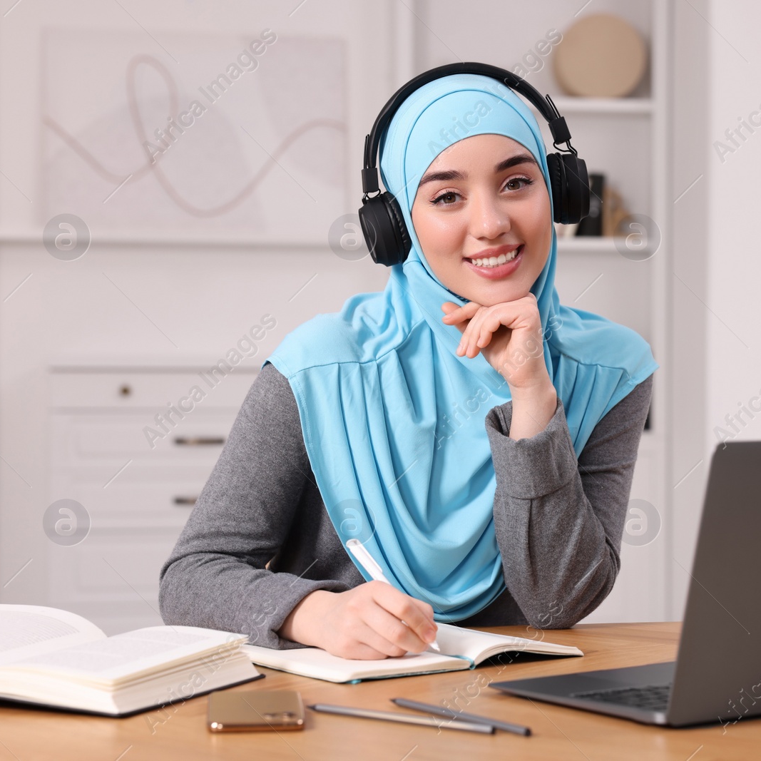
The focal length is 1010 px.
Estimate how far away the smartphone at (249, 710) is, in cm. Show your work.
Edges: (207, 711), (304, 710)
Physical size across the view ≈ 7.7 cm
Size in the image = √((304 − 207)² + (711 − 710)²) = 97 px
Depth = focal length × physical size / size in the image = 1010 × 7.7 / 97 = 80.2 cm
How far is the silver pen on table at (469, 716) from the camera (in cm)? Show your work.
Edges: (391, 699), (531, 732)
Physical size across the view ≈ 11.4 cm
Size in the image = √((531 − 391)² + (732 − 699)²) = 144 px
Depth = focal length × physical size / size in the image = 1010 × 11.4 / 144 = 80.0 cm
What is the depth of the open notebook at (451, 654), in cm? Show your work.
Edges: (244, 646), (581, 654)
Physical size across the view ≈ 32.9 cm
Size in the image = √((581 − 244)² + (654 − 646)²) = 337 px
Depth = focal length × physical size / size in the image = 1010 × 32.9 / 337 = 98.6 cm
